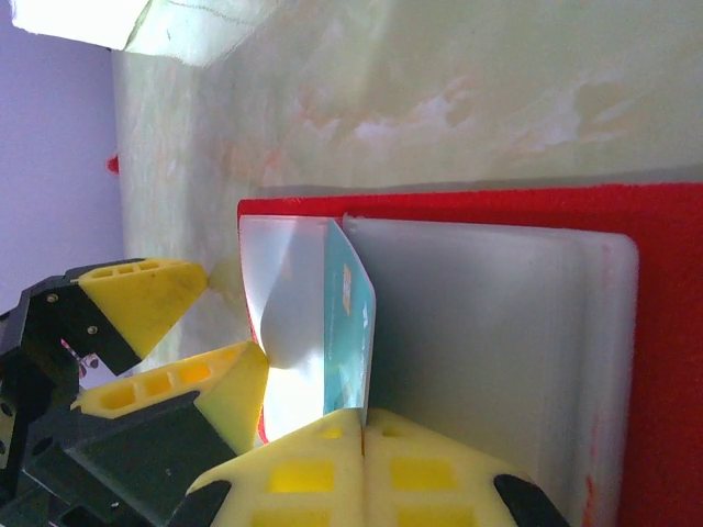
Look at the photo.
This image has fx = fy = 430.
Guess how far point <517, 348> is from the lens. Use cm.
about 7.7 cm
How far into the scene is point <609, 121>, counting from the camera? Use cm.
about 6.6 cm
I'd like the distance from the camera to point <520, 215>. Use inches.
about 3.1 in
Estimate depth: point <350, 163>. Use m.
about 0.123 m
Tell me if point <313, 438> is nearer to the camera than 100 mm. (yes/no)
yes
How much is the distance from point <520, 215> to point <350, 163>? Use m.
about 0.059 m
